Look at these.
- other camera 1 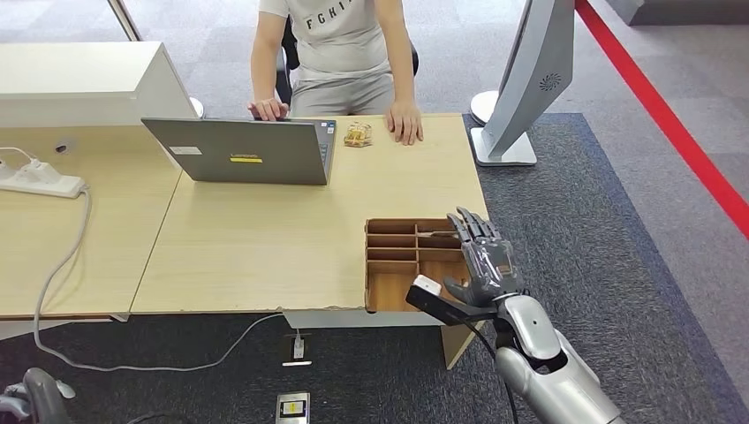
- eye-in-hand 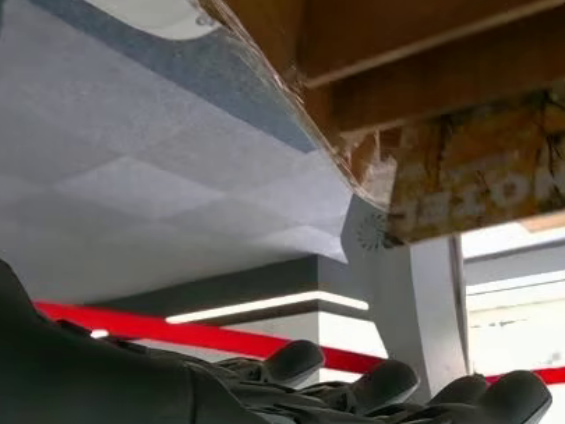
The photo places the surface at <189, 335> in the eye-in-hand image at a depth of 3.2 ft.
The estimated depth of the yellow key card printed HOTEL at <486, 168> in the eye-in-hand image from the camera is 0.5 ft.
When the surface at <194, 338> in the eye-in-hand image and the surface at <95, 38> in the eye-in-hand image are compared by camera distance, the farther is the surface at <95, 38> in the eye-in-hand image.
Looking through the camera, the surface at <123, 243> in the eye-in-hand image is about 11.4 ft away.
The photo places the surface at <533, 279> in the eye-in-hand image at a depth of 12.4 ft.
